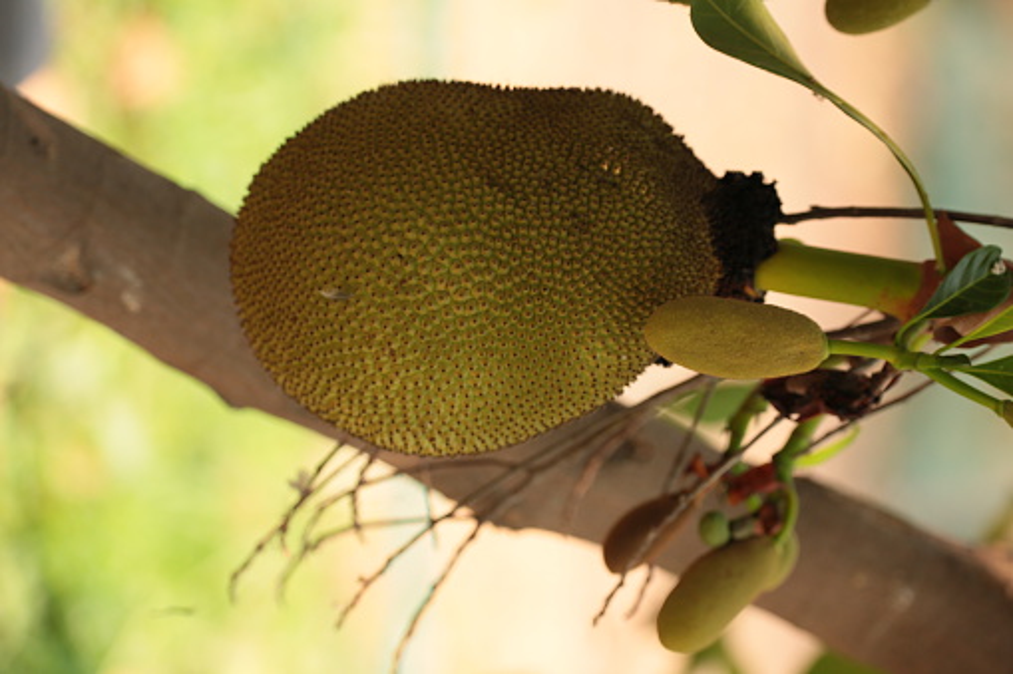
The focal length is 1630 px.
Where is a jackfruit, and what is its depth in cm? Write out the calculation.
Location: (478, 257)
Edges: (235, 301), (777, 201)
Size in pixels = √((777 - 235)² + (301 - 201)²) = 551 px
True size ≈ 29.8 cm
Distance from the camera = focal length × true size / size in pixels = 1630 × 29.8 / 551 = 88.2 cm
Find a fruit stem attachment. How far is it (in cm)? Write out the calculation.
Location: (842, 277)
Edges: (761, 265), (920, 289)
Size in pixels = √((920 - 761)² + (289 - 265)²) = 161 px
True size ≈ 9.4 cm
Distance from the camera = focal length × true size / size in pixels = 1630 × 9.4 / 161 = 95.2 cm
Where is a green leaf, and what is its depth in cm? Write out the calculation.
Location: (964, 291)
Edges: (896, 340), (1002, 263)
Size in pixels = √((1002 - 896)² + (340 - 263)²) = 131 px
True size ≈ 6.8 cm
Distance from the camera = focal length × true size / size in pixels = 1630 × 6.8 / 131 = 84.6 cm
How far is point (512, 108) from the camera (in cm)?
92.3
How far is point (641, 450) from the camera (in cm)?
119.1
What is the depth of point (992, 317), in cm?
86.5
